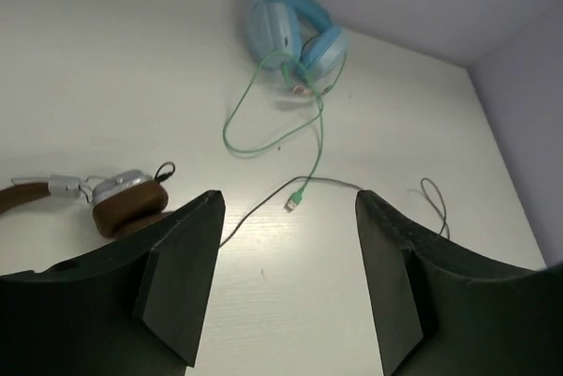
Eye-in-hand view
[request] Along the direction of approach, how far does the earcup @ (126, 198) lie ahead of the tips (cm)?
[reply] 11.3 cm
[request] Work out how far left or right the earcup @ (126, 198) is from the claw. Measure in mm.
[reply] 166 mm to the left
